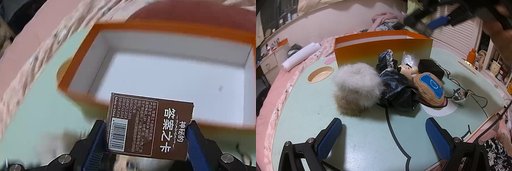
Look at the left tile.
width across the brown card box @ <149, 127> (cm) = 5.0
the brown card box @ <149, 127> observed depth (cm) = 10.8
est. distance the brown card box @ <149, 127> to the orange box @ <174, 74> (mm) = 165
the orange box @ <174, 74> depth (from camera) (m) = 0.262
